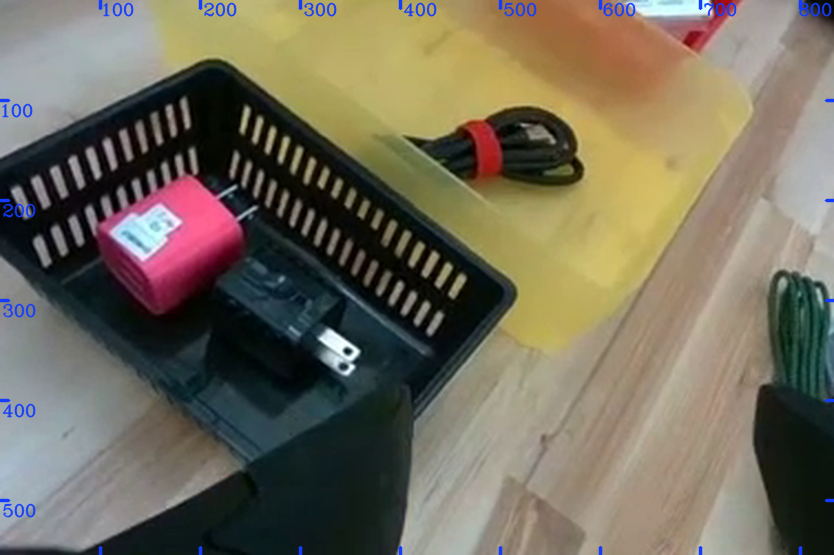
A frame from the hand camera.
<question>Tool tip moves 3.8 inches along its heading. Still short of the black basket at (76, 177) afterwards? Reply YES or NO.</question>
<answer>YES.</answer>
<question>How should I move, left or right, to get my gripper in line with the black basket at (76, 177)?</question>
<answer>left</answer>
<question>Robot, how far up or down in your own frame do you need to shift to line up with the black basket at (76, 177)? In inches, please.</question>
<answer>0.3 up</answer>
